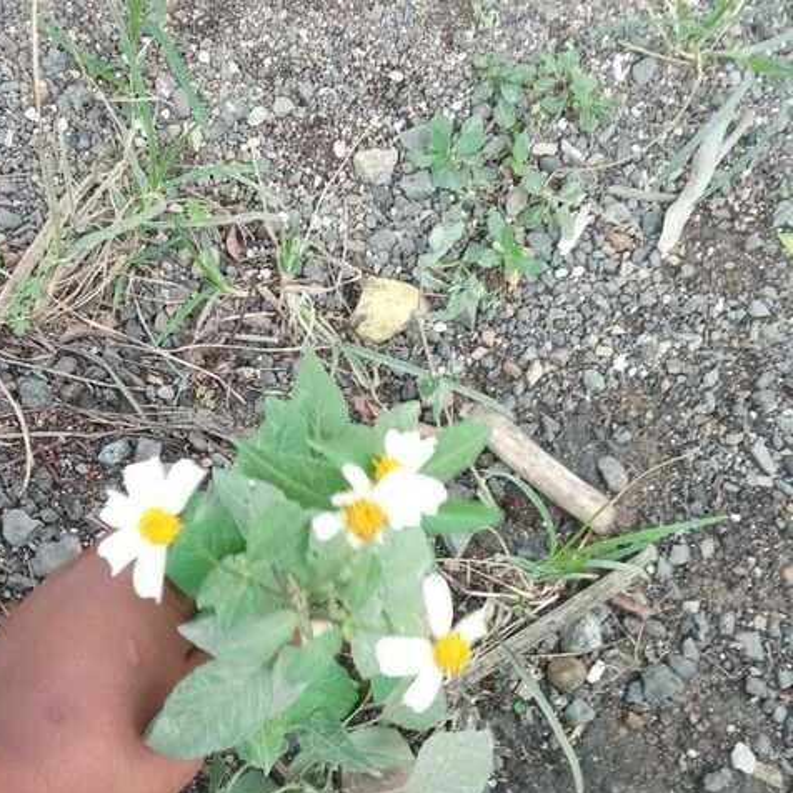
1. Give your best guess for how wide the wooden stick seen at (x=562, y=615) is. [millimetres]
9 millimetres.
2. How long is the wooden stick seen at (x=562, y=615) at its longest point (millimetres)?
95 millimetres.
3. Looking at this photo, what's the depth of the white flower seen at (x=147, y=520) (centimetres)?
55.3 centimetres.
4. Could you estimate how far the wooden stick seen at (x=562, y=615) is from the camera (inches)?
29.8 inches.
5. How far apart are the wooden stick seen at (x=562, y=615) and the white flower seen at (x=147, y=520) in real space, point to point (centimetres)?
26.0 centimetres.
